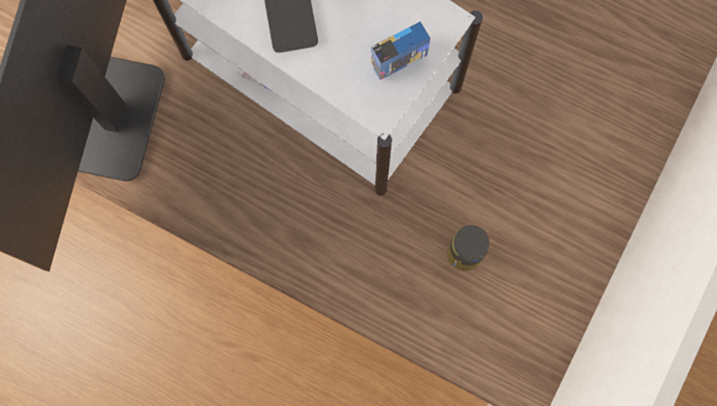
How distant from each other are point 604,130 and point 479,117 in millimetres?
223

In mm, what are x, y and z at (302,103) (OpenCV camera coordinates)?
(-91, -162, 1530)

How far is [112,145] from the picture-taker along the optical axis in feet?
5.49

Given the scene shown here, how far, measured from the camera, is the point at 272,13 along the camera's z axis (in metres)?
1.39

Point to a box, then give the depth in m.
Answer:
(400, 51), 1.311 m

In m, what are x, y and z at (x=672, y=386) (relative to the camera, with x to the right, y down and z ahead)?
(0.342, 0.200, 1.023)

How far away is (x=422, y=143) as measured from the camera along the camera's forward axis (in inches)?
66.19

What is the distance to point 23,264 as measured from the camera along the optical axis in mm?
2490

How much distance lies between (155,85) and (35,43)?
387mm

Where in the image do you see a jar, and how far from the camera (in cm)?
(467, 248), 151.4 cm

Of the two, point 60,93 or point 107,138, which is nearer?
point 60,93

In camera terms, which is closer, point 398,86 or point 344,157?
point 398,86

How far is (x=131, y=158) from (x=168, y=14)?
285 millimetres

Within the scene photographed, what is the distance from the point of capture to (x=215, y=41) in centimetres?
155.4

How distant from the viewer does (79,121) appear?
1.55 meters

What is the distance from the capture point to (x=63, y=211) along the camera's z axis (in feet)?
5.13

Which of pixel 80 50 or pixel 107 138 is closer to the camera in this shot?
pixel 80 50

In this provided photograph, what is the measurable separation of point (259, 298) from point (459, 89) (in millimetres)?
1007

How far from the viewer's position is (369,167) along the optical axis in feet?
5.47
